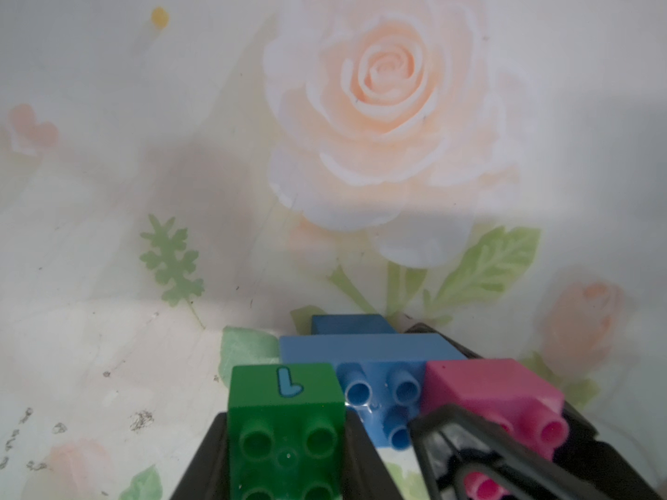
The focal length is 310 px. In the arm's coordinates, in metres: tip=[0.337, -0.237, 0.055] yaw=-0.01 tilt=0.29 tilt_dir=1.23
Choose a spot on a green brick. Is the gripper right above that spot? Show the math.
Green brick: pixel (287, 448)
Spot straight below the gripper: (289, 431)
Error right in the picture ≈ -0.002 m
Error up in the picture ≈ 0.006 m (measured in the arm's xy plane; from this camera angle, the point appears below the landing spot)
Picture right, in the arm's axes = (cos(yaw), sin(yaw)) = (cos(-0.01), sin(-0.01)) = (1.000, -0.010)
Picture up, in the arm's axes = (-sin(yaw), cos(yaw)) = (0.010, 1.000)
Move = error right * picture right + error up * picture up = -0.002 * (1.000, -0.010) + 0.006 * (0.010, 1.000) = (-0.002, 0.006) m
Target = tip + move = (0.337, -0.237) + (-0.002, 0.006) = (0.335, -0.231) m
Length of the move = sqrt((-0.002)^2 + 0.006^2) = 0.006 m
Lined up (within 0.02 m)? 0.006 < 0.02, so yes
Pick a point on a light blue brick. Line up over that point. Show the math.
Light blue brick: pixel (373, 352)
Spot straight below the gripper: (289, 431)
Error right in the picture ≈ 0.033 m
Error up in the picture ≈ 0.013 m
Picture right, in the arm's axes = (cos(yaw), sin(yaw)) = (cos(-0.01), sin(-0.01)) = (1.000, -0.010)
Picture up, in the arm's axes = (-sin(yaw), cos(yaw)) = (0.010, 1.000)
Move = error right * picture right + error up * picture up = 0.033 * (1.000, -0.010) + 0.013 * (0.010, 1.000) = (0.033, 0.013) m
Target = tip + move = (0.337, -0.237) + (0.033, 0.013) = (0.370, -0.224) m
Length of the move = sqrt(0.033^2 + 0.013^2) = 0.035 m
Lined up before moving (within 0.02 m)? 0.035 >= 0.02, so no
